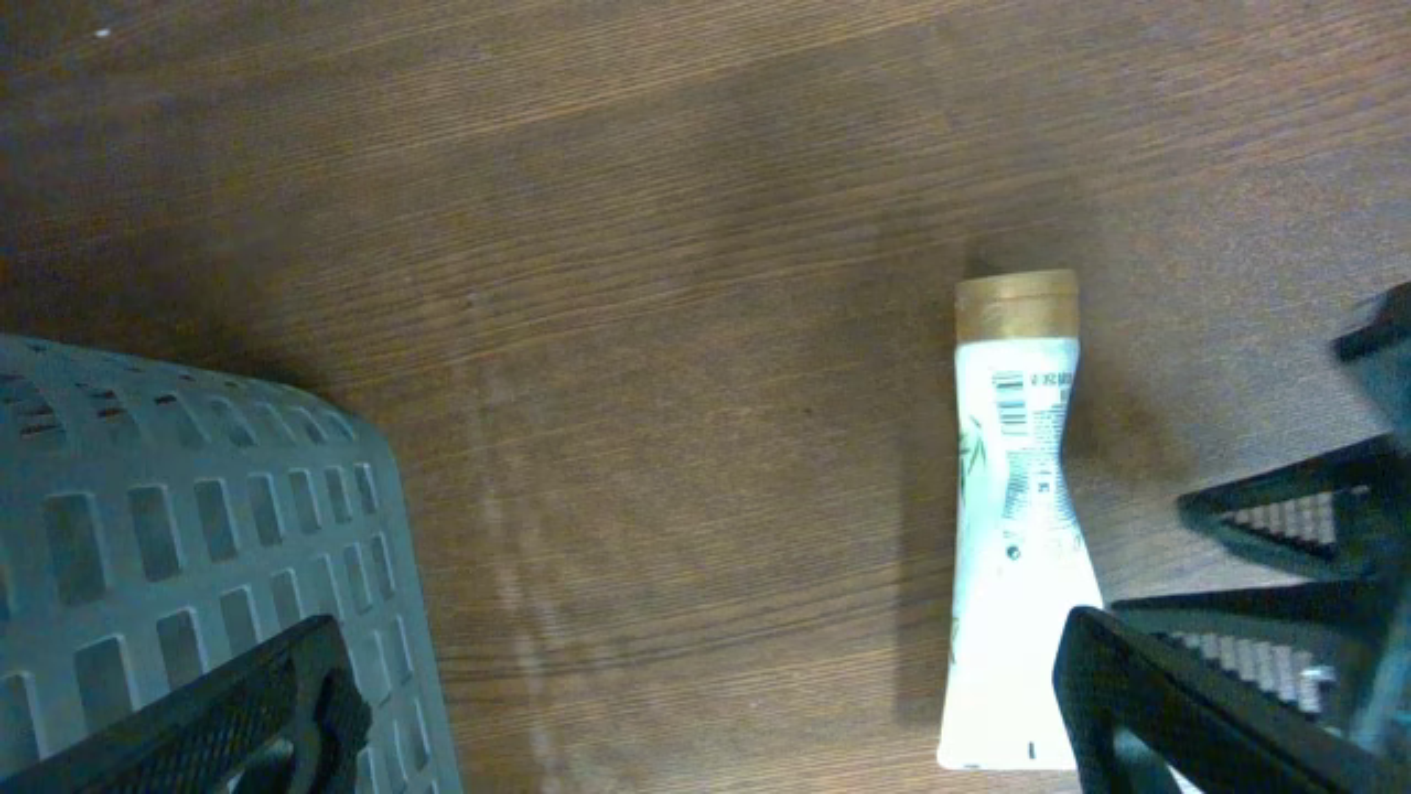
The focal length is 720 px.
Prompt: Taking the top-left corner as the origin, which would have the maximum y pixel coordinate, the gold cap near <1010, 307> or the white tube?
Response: The white tube

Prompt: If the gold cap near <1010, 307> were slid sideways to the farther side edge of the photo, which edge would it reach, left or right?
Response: Left

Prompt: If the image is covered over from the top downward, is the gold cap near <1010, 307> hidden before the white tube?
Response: Yes

